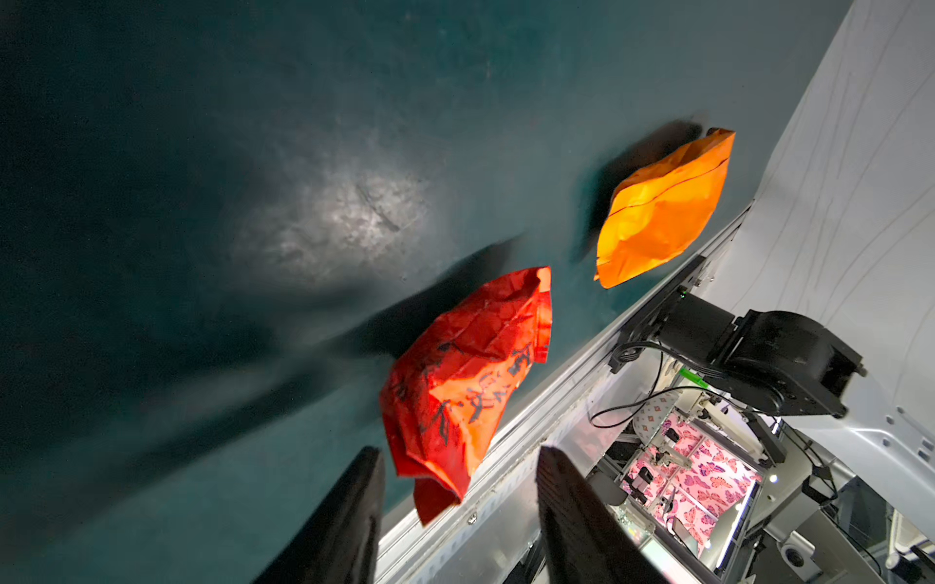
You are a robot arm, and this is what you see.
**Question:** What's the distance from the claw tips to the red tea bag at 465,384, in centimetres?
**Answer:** 2.3cm.

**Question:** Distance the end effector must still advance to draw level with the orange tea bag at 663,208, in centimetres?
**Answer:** 11.8cm.

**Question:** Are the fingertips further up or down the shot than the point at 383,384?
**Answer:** Down.

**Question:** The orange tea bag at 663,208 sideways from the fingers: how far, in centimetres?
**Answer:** 11.1cm to the right.

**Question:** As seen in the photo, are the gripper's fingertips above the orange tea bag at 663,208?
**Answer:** No.

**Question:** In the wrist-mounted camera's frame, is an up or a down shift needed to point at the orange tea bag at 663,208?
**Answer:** Up.

